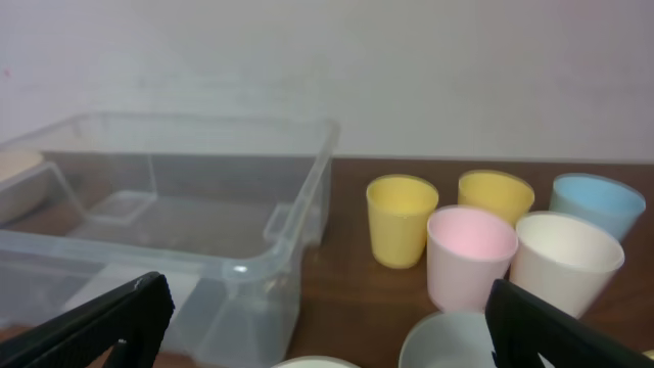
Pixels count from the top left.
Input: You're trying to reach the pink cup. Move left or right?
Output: right
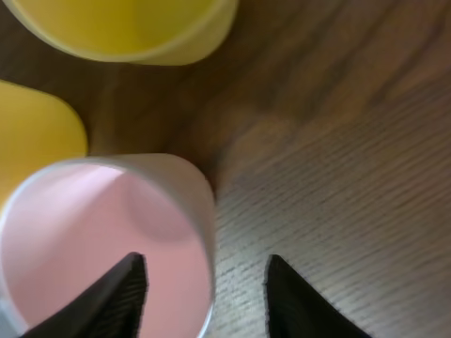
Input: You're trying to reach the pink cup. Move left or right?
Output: left
